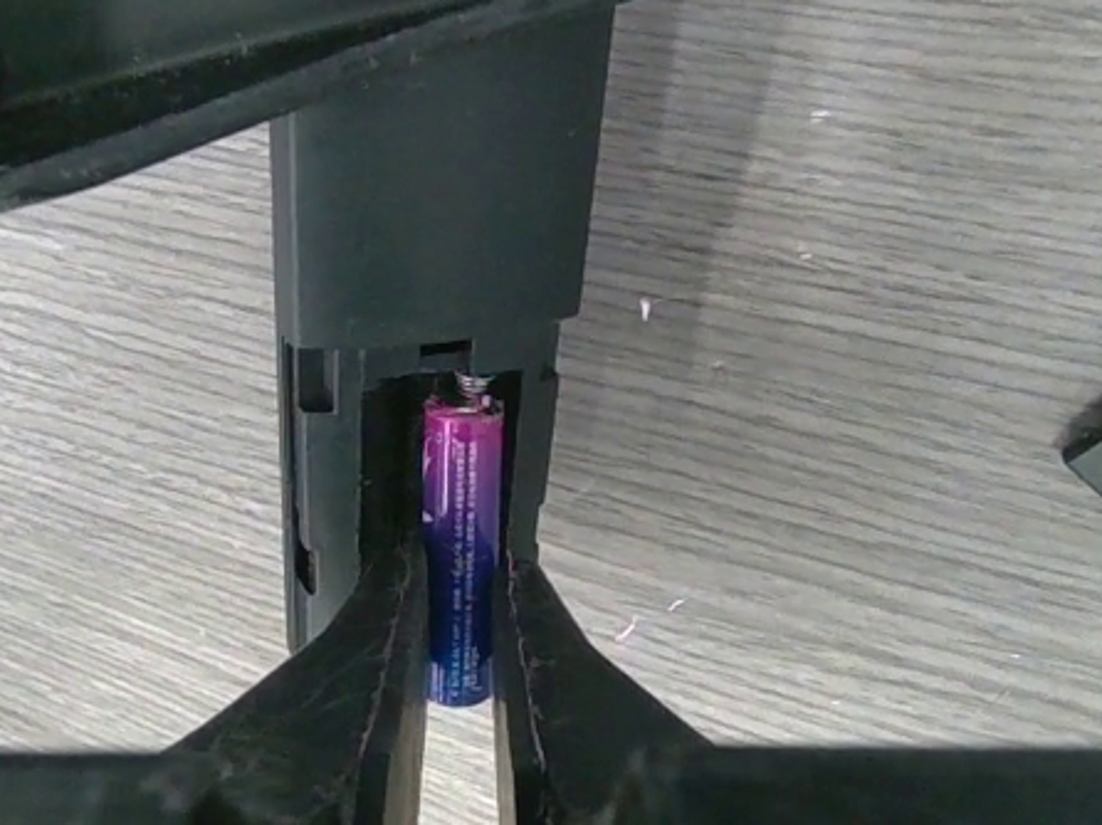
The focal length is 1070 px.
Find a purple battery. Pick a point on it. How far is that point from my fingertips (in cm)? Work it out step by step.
Where the fingertips would meet: pixel (460, 580), depth ≈ 14.9 cm
Purple battery: pixel (465, 423), depth ≈ 13.4 cm
Ahead = object depth - fingertip depth = 13.4 - 14.9 = -1.5 cm
Right of the fingertips ≈ 0.1 cm
Down from the fingertips ≈ -2.1 cm
Straight-line distance = √(ahead² + right² + down²) = √((-1.5)² + 0.1² + (-2.1)²) = 2.6 cm
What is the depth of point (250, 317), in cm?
19.3
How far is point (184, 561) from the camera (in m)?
0.22
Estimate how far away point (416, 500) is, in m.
0.14
